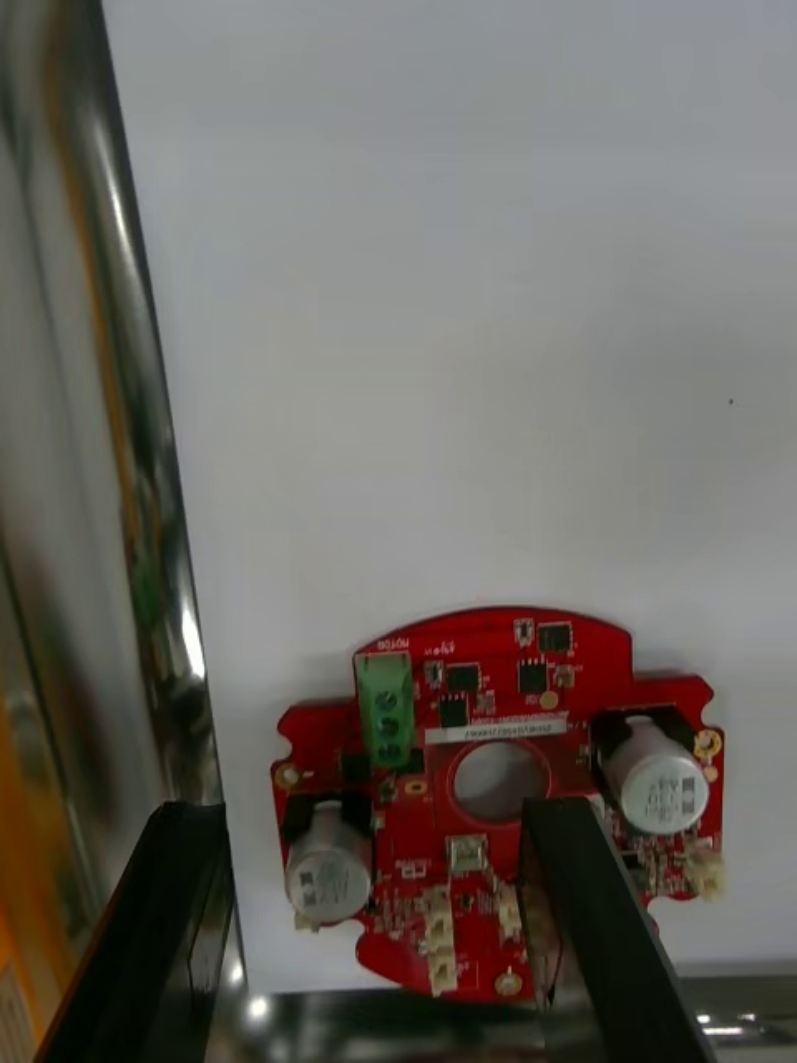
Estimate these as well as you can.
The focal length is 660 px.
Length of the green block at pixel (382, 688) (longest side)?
20 mm
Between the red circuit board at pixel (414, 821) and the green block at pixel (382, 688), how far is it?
36 mm
